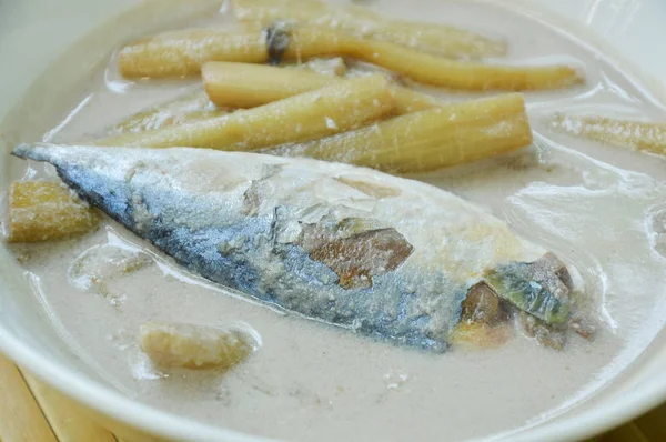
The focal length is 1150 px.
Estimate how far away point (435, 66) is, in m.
0.298
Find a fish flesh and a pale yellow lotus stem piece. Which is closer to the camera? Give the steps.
Fish flesh: at (323, 237), depth: about 24.1 cm
Pale yellow lotus stem piece: at (329, 46), depth: about 30.5 cm
Compare the depths: 24.1 < 30.5
Closer to the camera: fish flesh
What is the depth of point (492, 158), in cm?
27.9
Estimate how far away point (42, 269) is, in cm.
25.5
